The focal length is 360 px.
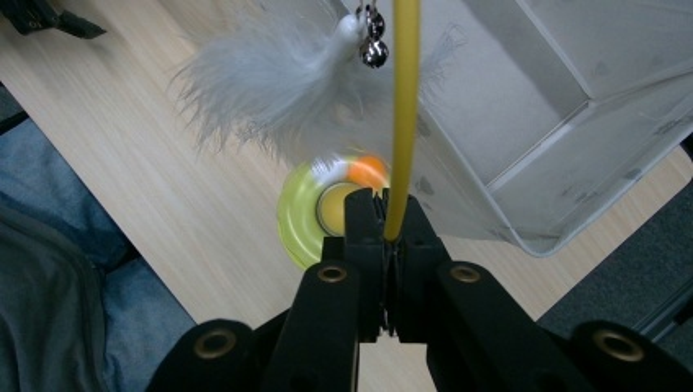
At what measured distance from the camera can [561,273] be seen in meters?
0.431

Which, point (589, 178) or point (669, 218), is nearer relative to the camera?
point (589, 178)

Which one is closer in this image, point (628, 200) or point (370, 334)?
point (370, 334)

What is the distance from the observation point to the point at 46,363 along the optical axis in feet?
1.189

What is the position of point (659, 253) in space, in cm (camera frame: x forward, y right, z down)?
(111.1, 98.9, 18.4)

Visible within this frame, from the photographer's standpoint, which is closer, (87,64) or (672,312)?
(87,64)

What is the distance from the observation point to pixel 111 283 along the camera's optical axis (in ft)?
1.485

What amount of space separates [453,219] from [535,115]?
22.6 centimetres

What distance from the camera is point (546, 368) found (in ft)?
0.160

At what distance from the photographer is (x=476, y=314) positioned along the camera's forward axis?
0.060 metres

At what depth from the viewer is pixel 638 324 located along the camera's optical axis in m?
1.095

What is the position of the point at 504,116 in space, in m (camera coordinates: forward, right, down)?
(0.434, 0.194, -0.097)

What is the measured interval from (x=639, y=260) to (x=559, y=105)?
0.989 metres

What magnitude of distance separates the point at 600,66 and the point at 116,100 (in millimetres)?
561

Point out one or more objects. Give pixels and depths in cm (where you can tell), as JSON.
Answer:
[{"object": "grey-white fabric bin", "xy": [523, 147], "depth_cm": 43.4}, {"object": "thin yellow stalk", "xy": [406, 105]}, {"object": "white feather", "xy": [262, 77]}]

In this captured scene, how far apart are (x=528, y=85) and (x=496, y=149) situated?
0.300 feet

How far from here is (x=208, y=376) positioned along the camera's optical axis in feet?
0.164

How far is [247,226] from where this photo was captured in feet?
1.344
